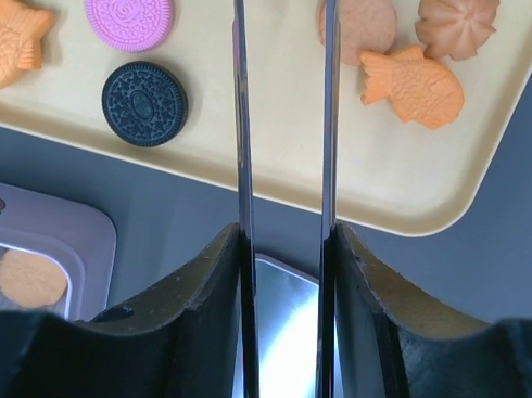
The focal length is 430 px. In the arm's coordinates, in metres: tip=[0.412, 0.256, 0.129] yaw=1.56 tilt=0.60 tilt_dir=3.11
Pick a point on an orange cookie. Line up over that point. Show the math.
Orange cookie: at (366, 8)
Going straight down, the gripper lands at: (288, 159)
Error right in the image ≈ 0.041 m
Error up in the image ≈ 0.084 m
Image right, in the arm's axes = (cos(yaw), sin(yaw)) = (cos(1.56), sin(1.56)) = (0.011, 1.000)
Image up, in the arm's axes = (-sin(yaw), cos(yaw)) = (-1.000, 0.011)
Move = error right × image right + error up × image up = 0.041 × (0.011, 1.000) + 0.084 × (-1.000, 0.011) = (-0.084, 0.042) m
New position = tip + move = (0.412, 0.256) + (-0.084, 0.042) = (0.328, 0.298) m
Length of the move = √((-0.084)² + 0.042²) = 0.094 m
Lined up already (within 0.02 m)? 0.094 ≥ 0.02, so no
